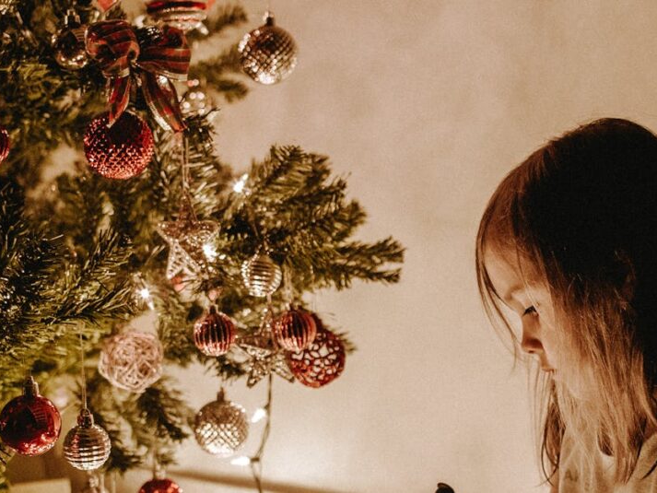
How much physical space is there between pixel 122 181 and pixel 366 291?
0.51m

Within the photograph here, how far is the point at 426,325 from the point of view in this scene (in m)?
1.27

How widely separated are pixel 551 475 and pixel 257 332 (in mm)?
407

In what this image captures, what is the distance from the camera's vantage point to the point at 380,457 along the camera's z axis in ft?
4.34

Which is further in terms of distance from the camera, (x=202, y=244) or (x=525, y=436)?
(x=525, y=436)

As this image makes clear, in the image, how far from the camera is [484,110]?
1.18 metres

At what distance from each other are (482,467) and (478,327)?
9.1 inches

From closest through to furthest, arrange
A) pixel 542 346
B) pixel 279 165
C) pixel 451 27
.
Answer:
pixel 542 346, pixel 279 165, pixel 451 27

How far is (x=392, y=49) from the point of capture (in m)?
1.25

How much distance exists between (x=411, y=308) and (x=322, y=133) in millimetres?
338

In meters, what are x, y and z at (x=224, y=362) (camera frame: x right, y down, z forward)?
(-0.14, 0.15, 1.00)

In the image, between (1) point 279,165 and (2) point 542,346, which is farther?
(1) point 279,165

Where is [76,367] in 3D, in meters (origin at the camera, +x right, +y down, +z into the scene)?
(-0.35, 0.17, 1.09)

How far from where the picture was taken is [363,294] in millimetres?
1314

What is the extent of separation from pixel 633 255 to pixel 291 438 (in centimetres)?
87

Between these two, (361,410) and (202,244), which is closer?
(202,244)

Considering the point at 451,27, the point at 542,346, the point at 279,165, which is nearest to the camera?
the point at 542,346

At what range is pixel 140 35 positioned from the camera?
783 mm

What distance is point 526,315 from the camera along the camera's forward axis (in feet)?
2.48

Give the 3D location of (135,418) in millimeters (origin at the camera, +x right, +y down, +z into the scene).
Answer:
(-285, 256, 1148)

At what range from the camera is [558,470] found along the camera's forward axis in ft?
2.99

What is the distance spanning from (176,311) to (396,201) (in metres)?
0.44

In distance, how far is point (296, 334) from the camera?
883mm
